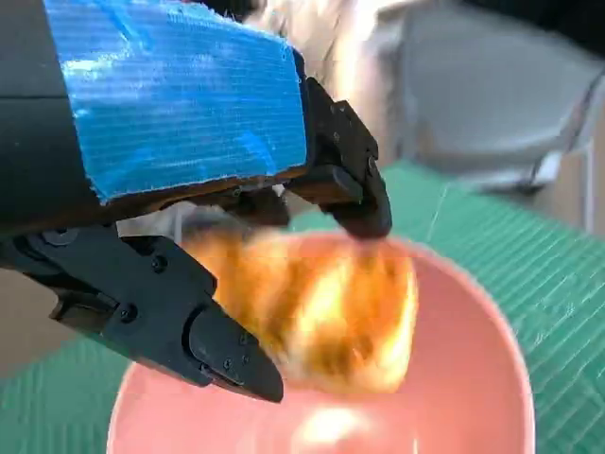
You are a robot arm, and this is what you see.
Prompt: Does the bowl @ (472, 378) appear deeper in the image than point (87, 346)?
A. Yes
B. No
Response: B.

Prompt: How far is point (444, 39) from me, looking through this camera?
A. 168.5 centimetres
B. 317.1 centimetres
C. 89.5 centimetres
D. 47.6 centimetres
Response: C.

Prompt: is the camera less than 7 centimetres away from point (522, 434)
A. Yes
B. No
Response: B.

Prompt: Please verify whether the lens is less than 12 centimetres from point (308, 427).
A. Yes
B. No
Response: B.

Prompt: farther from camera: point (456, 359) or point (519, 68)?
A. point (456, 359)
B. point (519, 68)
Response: B.

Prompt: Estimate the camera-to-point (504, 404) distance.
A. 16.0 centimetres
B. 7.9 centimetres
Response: A.

